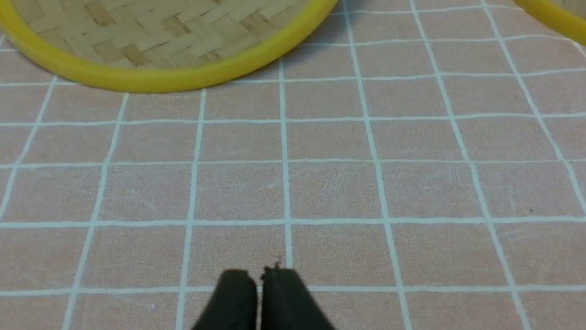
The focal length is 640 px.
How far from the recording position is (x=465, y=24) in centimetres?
45.0

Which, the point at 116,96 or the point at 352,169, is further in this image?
the point at 116,96

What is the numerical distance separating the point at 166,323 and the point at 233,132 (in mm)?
128

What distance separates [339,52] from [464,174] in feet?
0.421

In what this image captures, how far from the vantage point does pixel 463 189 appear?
0.334 metres

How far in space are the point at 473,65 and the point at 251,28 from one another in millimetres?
143

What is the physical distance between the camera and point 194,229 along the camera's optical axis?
310mm

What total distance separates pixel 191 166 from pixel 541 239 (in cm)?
17.6

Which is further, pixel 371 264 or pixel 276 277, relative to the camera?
pixel 371 264

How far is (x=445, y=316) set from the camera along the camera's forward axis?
280 mm

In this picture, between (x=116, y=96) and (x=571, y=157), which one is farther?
(x=116, y=96)

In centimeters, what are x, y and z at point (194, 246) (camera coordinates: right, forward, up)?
(-4.7, 30.2, -3.9)

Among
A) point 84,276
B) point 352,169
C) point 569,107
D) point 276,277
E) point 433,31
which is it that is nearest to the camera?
point 276,277

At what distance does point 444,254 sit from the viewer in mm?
304

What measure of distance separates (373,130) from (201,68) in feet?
0.366

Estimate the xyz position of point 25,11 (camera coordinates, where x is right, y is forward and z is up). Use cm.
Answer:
(-18.1, 42.3, 10.4)

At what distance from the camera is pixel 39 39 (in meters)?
0.405

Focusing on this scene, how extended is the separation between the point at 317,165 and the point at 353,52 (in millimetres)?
112

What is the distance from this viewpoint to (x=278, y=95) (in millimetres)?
390

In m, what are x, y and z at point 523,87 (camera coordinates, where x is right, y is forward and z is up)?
(0.138, 0.399, 0.047)

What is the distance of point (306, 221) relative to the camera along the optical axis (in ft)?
1.038

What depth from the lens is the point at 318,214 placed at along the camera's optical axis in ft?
1.049

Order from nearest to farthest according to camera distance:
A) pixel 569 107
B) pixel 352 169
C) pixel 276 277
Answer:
pixel 276 277 → pixel 352 169 → pixel 569 107
